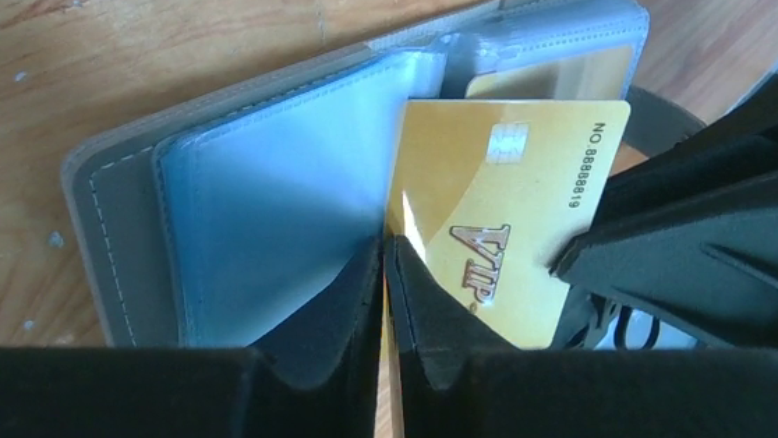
1. If the hand keeps moving straight where it points, how far until the fingertips are level with the tan credit card located at (501, 170)? Measure in centimeters. Digits only.
0.7
2. Is the arm lined up on the tan credit card located at (501, 170), give or take 1.5 centimeters? Write 1 for yes and 0 for no.
0
3. With respect to the gripper, is the card holder located at (226, 194) located on the left or on the right?
left
